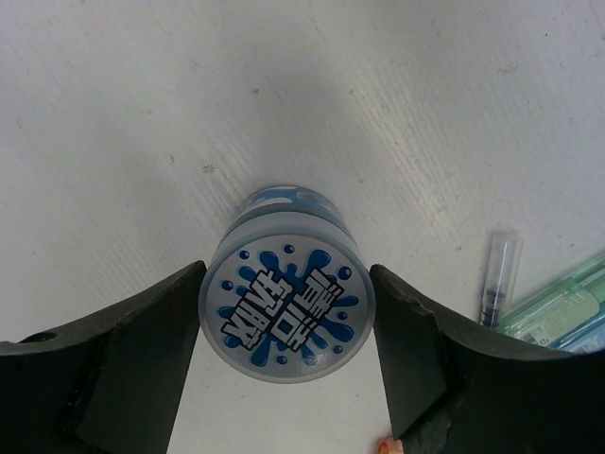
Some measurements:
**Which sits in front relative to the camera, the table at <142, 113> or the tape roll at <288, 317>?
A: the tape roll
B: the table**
A

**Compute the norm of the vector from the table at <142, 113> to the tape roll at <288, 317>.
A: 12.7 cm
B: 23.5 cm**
A

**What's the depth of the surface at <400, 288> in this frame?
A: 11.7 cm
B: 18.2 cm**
A

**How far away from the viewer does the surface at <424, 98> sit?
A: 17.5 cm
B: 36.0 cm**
A

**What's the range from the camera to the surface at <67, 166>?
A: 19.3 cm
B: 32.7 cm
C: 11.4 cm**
A

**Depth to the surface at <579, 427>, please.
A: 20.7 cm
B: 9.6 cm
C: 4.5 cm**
C

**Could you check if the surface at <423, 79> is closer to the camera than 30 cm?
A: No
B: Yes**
B

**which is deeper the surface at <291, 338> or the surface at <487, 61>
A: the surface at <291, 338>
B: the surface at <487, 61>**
B

